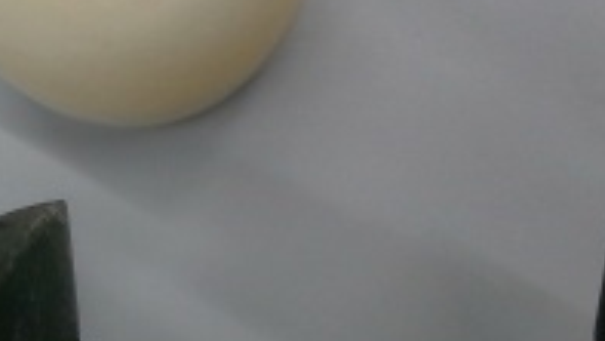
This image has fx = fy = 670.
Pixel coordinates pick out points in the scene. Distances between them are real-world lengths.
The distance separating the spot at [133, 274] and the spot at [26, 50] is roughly 46 mm.
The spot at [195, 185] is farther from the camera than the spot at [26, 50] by 25 mm.
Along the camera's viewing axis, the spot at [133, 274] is 126 mm out.
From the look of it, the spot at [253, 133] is 130 mm from the camera.
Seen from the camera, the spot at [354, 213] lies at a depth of 127 mm.
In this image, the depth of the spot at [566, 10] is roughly 134 mm.
